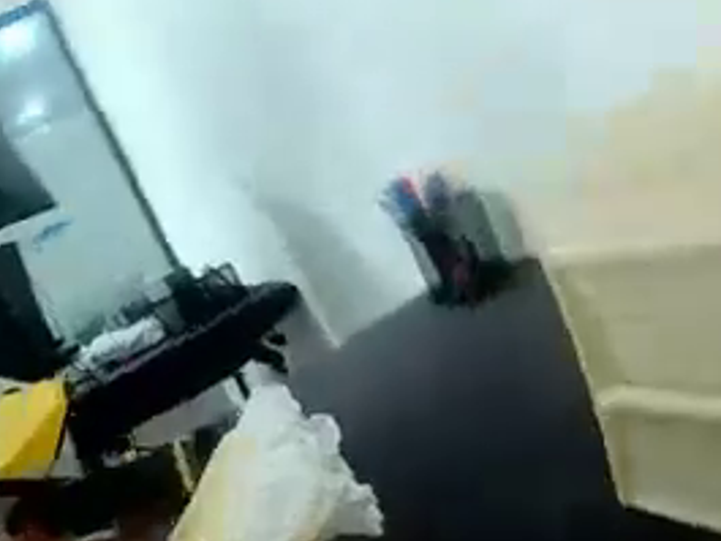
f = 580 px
Compute the depth of the surface at x=156, y=156 in camera coordinates. I need it in mm. Return JSON.

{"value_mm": 1850}

In this image, which is closer: the pouch at x=267, y=482 or the surface at x=409, y=197? Return JSON.

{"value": "pouch at x=267, y=482"}

Is the surface at x=183, y=31 at a shallower depth than the surface at x=531, y=463? Return JSON.

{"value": false}

Looking at this photo, what's the depth of the surface at x=284, y=452 (mm)? Return JSON.

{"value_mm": 127}

Next, the distance between the pouch at x=267, y=482 and the surface at x=257, y=153. I need it in mm. Return JSON.

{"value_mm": 1065}

